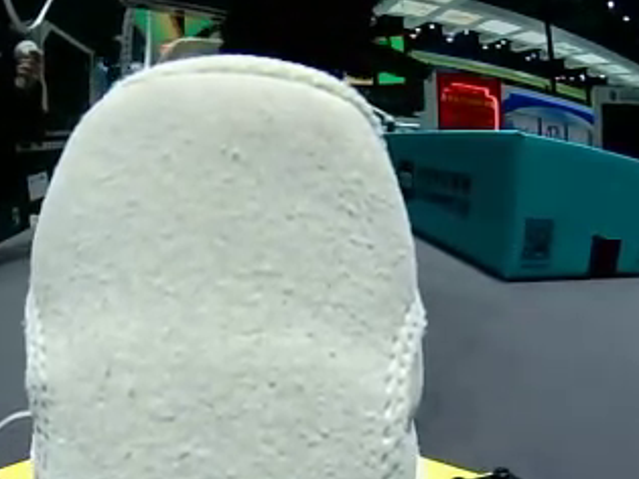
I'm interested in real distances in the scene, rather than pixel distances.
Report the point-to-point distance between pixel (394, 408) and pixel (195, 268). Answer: 34 mm
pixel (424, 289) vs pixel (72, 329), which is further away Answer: pixel (424, 289)
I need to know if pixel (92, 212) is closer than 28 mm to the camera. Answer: no
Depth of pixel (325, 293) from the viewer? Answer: 58 mm
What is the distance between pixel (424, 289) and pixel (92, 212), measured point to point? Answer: 333 mm
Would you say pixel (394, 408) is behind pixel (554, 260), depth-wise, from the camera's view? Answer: no
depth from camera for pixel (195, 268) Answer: 56 mm
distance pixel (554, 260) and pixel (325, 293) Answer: 421 mm
